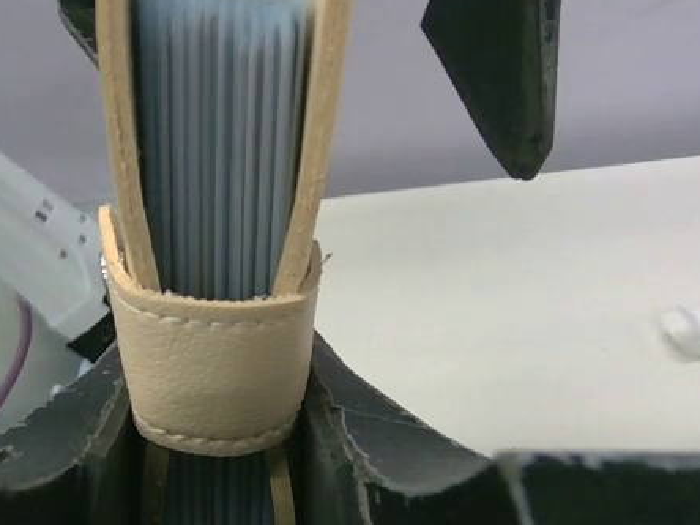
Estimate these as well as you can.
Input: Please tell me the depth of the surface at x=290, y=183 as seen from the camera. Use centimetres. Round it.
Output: 9 centimetres
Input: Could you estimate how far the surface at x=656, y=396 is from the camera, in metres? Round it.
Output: 0.51 metres
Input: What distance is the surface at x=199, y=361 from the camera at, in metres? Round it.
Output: 0.09 metres
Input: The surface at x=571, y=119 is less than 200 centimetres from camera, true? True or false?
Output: true
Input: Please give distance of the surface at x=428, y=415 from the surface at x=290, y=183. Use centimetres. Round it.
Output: 45 centimetres
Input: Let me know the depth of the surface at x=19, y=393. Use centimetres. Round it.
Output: 55 centimetres
